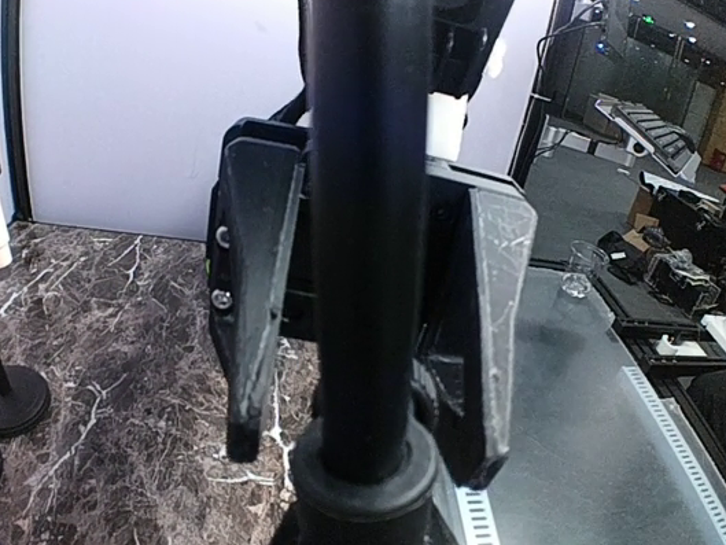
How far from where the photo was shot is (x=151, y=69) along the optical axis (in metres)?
0.73

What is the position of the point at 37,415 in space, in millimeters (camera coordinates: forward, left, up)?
(433, 370, -165)

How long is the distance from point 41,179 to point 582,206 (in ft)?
12.84

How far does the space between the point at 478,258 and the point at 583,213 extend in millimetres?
3965

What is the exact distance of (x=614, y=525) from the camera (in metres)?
0.46

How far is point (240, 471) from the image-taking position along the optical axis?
46.0 cm

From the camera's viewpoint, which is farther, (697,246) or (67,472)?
(697,246)

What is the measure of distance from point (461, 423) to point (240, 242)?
6.1 cm

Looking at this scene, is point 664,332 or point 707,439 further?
point 664,332

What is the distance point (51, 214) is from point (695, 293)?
3.42m

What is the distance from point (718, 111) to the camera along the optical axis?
4519mm

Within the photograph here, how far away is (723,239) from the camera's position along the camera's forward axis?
9.305ft

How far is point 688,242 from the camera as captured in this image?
2.98m

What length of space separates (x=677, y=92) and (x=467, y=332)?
6247 mm

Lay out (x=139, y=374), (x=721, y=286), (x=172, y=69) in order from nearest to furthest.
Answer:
1. (x=139, y=374)
2. (x=172, y=69)
3. (x=721, y=286)

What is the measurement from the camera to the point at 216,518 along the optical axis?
405 millimetres

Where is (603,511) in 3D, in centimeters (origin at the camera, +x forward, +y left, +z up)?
(47.1, -29.3, -28.9)

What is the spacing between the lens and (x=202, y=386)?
0.55 metres

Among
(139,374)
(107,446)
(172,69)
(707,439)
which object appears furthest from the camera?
(172,69)

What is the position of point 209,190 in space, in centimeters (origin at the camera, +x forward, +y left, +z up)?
(86.3, 29.5, 15.8)

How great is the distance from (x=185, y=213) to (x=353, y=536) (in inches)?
36.12

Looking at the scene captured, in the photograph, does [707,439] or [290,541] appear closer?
[290,541]

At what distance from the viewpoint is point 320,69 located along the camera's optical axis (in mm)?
35
